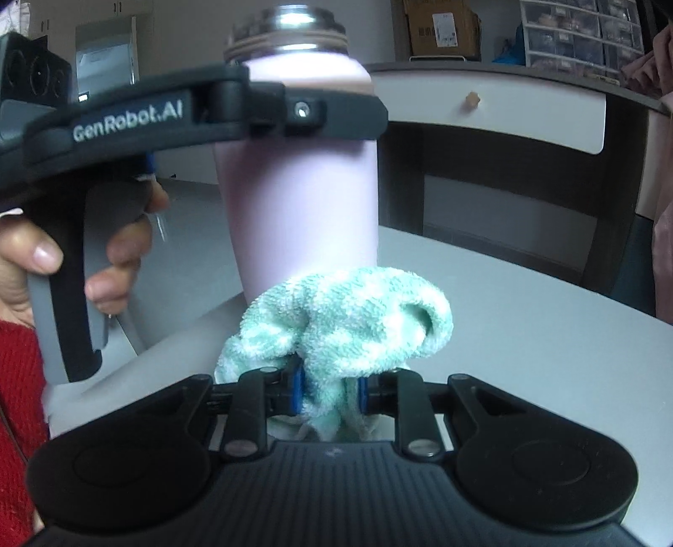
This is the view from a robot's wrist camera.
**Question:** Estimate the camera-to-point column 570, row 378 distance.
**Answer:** 16.8cm

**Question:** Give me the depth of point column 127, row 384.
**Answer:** 19.7cm

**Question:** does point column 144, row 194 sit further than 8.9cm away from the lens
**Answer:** yes

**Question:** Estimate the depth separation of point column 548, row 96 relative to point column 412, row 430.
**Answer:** 36.4cm

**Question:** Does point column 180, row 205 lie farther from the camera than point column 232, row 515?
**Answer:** yes

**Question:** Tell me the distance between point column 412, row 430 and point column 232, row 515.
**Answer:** 4.2cm

